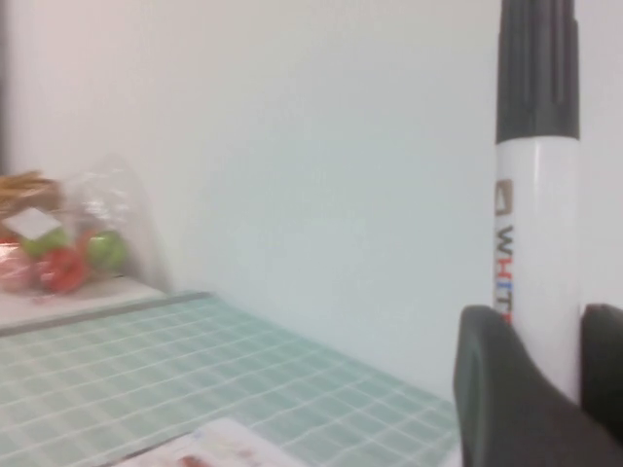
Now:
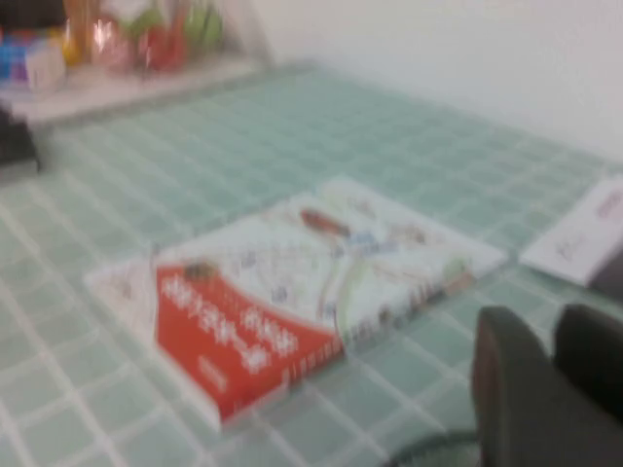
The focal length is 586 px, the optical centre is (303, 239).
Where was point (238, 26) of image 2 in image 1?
[142, 256]
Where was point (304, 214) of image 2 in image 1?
[185, 459]
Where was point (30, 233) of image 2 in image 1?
out of view
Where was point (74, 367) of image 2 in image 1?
out of view
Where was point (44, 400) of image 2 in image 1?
out of view
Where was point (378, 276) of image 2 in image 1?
out of view
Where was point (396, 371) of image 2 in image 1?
out of view
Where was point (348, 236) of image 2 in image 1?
out of view
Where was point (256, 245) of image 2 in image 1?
out of view
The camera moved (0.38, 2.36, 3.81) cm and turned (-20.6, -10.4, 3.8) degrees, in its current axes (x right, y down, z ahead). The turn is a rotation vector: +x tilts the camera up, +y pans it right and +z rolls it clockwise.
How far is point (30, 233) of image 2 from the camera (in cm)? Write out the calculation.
Match in image 1: out of view, so can't triangulate
Depth by eye ≈ 53.0 cm
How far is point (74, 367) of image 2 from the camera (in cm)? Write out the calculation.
Match in image 1: out of view, so can't triangulate
Depth by eye ≈ 38.7 cm
